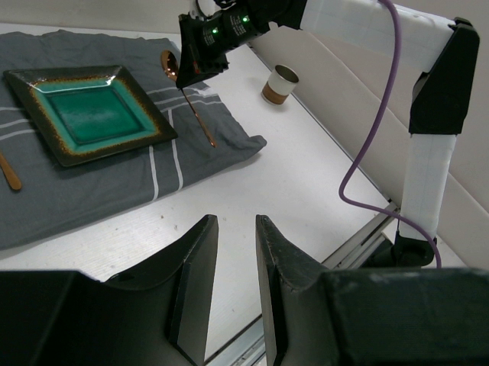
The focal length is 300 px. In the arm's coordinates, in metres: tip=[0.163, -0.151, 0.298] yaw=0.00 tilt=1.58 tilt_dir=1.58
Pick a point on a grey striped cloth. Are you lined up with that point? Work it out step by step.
Grey striped cloth: pixel (59, 198)
Spot straight below the gripper: (137, 343)
Offset right in the picture ≈ -0.143 m
Offset up in the picture ≈ 0.165 m
Picture right, in the arm's axes = (cos(yaw), sin(yaw)) = (cos(0.00), sin(0.00)) = (1.000, 0.000)
Picture up, in the arm's axes = (-sin(yaw), cos(yaw)) = (0.000, 1.000)
Move = offset right × picture right + offset up × picture up = -0.143 × (1.000, 0.000) + 0.165 × (0.000, 1.000) = (-0.143, 0.165) m
Goal = tip + move = (0.163, -0.151) + (-0.143, 0.165) = (0.020, 0.014) m
Length of the move = √((-0.143)² + 0.165²) = 0.218 m
Lined up (within 0.02 m)? 0.218 ≥ 0.02, so no
